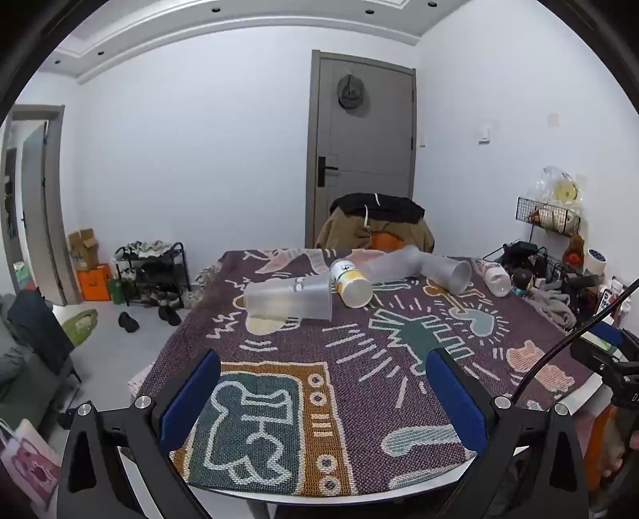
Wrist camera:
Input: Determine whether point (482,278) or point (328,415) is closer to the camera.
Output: Point (328,415) is the nearer one.
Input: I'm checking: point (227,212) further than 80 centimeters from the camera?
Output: yes
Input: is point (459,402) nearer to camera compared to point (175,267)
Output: yes
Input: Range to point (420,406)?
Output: 25.9 centimeters.
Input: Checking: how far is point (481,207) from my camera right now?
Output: Roughly 112.2 centimeters from the viewpoint.
